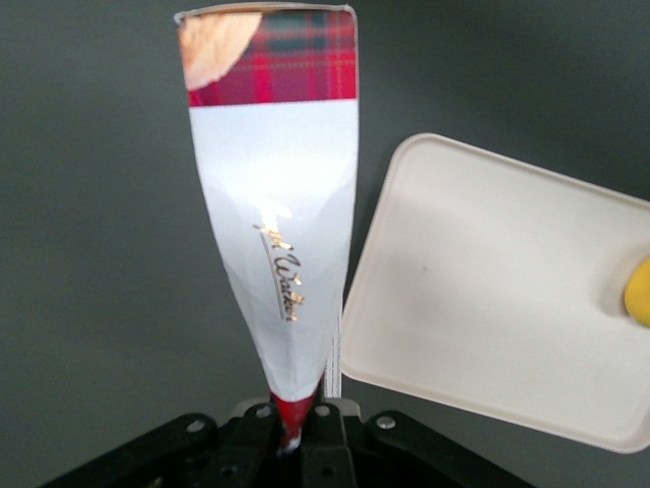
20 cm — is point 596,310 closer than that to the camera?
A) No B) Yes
A
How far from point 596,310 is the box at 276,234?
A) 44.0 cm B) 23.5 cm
A
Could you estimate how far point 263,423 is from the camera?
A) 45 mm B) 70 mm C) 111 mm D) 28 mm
C
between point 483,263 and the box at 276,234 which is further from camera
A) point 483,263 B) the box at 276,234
A
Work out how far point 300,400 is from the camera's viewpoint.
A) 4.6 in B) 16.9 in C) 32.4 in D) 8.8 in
A
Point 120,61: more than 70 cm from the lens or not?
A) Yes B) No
B
